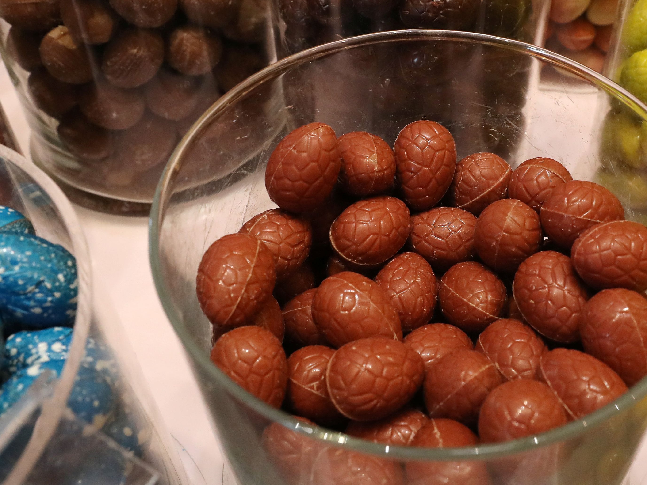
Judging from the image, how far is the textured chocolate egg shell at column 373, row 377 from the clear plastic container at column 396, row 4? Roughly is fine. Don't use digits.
seven inches
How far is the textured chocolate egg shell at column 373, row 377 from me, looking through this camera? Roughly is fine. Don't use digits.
twelve inches
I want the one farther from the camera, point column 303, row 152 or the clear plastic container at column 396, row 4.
the clear plastic container at column 396, row 4
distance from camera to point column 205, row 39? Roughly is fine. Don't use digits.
eighteen inches
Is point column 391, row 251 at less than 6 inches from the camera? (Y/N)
N
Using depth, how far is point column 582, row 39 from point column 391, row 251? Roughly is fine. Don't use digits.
nine inches
